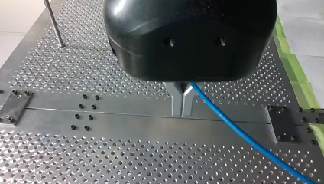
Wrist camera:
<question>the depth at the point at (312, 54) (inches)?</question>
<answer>Approximately 28 inches.</answer>
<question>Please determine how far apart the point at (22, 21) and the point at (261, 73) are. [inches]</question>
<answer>Approximately 69 inches.</answer>
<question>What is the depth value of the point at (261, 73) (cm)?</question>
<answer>Approximately 65 centimeters.</answer>
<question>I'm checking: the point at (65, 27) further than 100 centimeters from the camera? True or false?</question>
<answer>False.</answer>
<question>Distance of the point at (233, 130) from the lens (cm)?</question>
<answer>Approximately 52 centimeters.</answer>
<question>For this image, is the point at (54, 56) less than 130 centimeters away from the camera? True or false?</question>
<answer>True.</answer>
